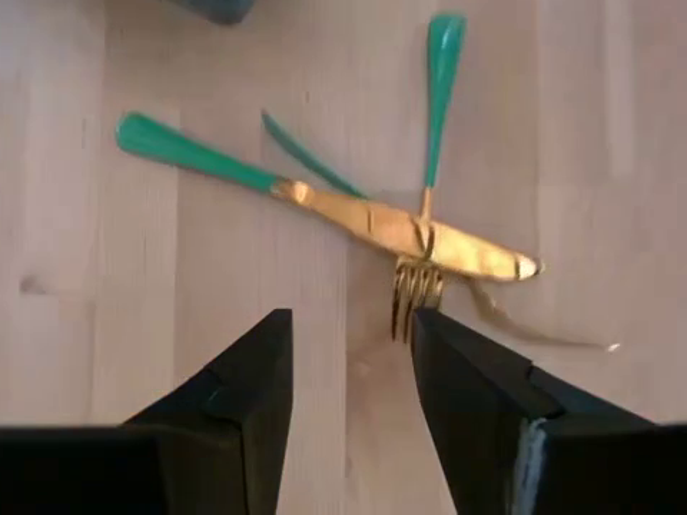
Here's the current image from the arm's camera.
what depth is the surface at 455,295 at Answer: ~234 mm.
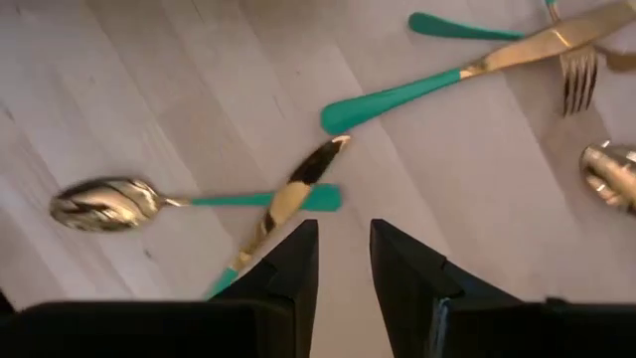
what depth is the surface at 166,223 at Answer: ~250 mm.
